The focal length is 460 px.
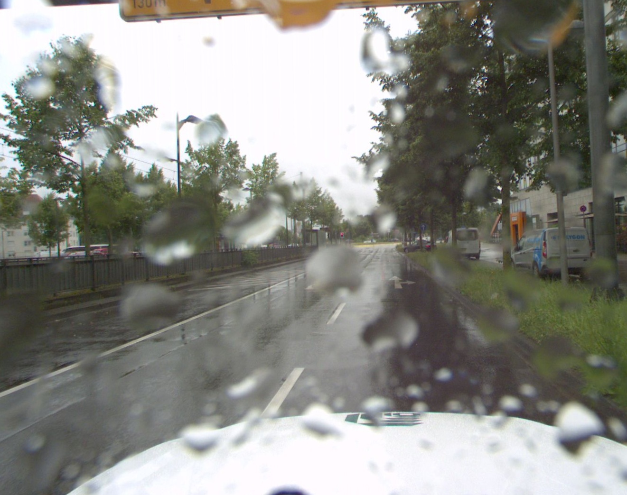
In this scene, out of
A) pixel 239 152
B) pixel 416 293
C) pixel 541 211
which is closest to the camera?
pixel 239 152

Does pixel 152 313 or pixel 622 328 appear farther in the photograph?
pixel 152 313

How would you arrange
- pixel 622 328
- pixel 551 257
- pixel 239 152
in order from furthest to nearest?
pixel 239 152, pixel 551 257, pixel 622 328

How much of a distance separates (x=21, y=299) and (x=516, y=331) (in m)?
10.3

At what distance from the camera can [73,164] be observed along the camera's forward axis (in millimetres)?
13223

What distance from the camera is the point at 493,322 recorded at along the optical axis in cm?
787

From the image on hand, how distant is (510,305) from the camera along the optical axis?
7.65 meters

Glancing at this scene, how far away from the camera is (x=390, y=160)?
786 inches

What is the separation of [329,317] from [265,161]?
25.4 meters

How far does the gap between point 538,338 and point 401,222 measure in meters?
55.2

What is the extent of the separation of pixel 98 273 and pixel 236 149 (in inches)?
463

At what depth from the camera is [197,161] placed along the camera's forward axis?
2268 cm

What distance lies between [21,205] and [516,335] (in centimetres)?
2646

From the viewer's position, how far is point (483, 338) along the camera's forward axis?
30.5 ft

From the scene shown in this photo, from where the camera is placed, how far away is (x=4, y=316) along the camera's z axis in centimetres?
996

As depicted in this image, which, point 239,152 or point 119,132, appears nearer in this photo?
point 119,132

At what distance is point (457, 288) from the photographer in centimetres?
1262

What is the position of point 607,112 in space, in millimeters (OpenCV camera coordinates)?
(4922, -2231, 7014)

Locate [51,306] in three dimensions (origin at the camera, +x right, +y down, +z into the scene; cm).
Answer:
(-585, 132, 1152)

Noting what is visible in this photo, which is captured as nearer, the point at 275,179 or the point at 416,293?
the point at 275,179

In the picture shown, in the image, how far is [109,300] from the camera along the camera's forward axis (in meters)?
12.9

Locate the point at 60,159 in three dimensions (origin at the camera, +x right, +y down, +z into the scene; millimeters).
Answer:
(-7101, -2521, 14372)

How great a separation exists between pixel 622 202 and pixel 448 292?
2361cm
